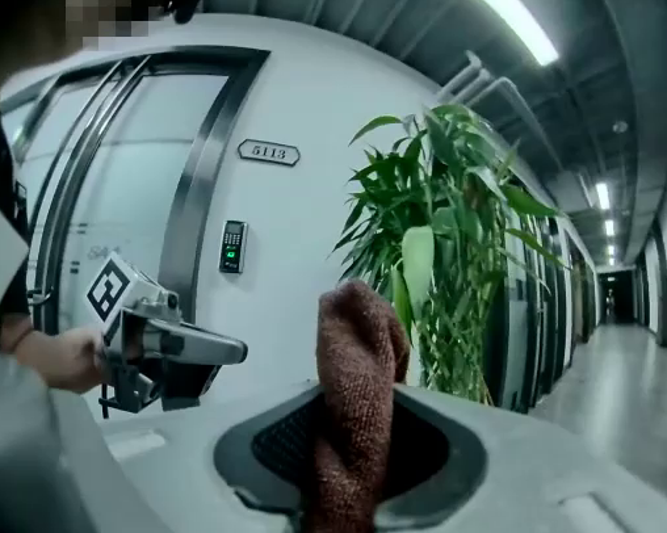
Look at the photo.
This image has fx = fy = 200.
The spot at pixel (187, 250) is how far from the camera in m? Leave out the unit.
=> 0.639
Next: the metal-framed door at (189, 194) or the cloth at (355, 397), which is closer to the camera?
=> cloth
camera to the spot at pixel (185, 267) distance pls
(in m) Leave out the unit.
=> 0.630
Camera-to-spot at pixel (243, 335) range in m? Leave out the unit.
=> 0.659
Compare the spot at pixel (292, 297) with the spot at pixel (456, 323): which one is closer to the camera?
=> spot at pixel (456, 323)
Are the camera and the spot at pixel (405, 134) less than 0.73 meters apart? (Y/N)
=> N
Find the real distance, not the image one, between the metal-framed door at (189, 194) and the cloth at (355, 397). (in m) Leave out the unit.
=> 0.879
